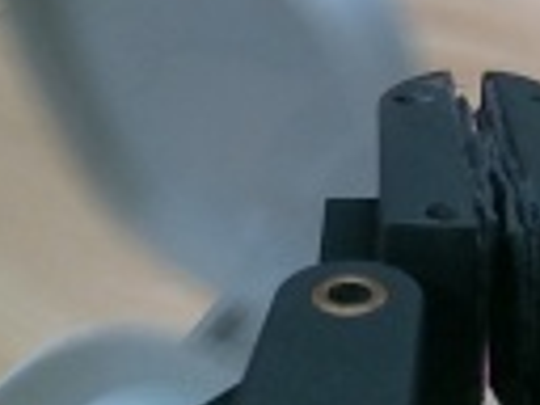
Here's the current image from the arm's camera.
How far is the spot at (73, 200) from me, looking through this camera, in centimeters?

I'd say 38.6 centimeters.

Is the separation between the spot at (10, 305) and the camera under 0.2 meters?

No.

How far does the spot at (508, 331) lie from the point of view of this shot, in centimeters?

Roughly 8.1 centimeters from the viewpoint.

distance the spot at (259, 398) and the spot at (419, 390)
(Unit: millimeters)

I get 11 millimeters.

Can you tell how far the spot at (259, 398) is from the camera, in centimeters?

It's 6.3 centimeters away.

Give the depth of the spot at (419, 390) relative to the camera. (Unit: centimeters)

Somewhere near 6.4 centimeters.

